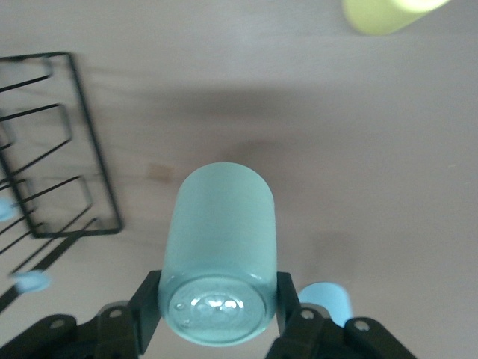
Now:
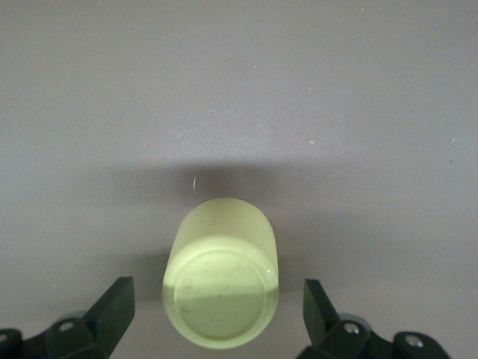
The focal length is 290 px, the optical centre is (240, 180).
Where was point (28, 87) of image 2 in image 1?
out of view
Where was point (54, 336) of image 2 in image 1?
on the gripper
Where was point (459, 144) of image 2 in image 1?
out of view
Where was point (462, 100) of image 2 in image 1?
out of view
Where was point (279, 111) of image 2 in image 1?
out of view
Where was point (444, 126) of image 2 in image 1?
out of view
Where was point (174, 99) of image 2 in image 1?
out of view
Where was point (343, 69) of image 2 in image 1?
out of view
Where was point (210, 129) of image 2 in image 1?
out of view
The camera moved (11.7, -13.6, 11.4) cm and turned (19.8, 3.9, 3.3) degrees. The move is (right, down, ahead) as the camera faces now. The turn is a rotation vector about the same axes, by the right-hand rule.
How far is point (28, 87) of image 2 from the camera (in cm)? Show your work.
In image 1: out of view, so can't triangulate
Depth by eye ≈ 21.1 cm
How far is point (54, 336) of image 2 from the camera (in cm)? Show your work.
In image 1: it moves with the camera, so can't triangulate
Depth by eye ≈ 10.1 cm
